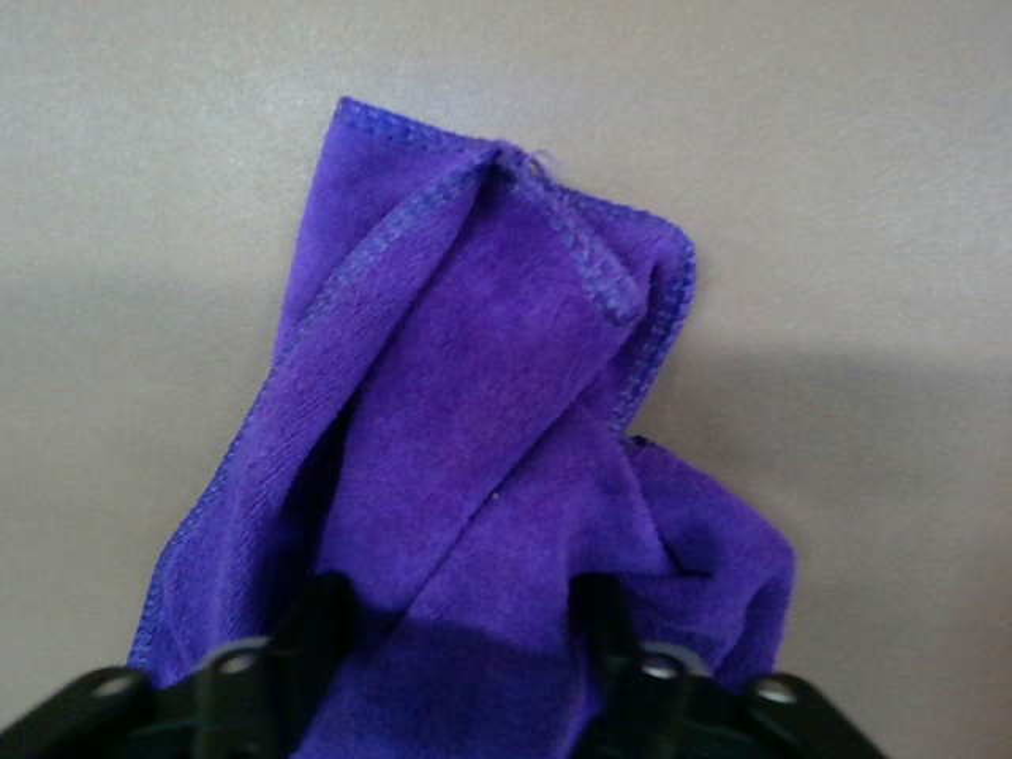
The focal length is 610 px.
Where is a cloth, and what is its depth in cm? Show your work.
Location: (473, 459)
Endpoints: (259, 394), (787, 603)
Size in pixels = √((787 − 259)² + (603 − 394)²) = 568 px
Actual size ≈ 12.6 cm
Depth = focal length × actual size ÷ size in pixels = 610 × 12.6 ÷ 568 = 13.5 cm
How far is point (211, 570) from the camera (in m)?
0.138
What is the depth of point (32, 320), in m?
0.162
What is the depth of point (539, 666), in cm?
12.6
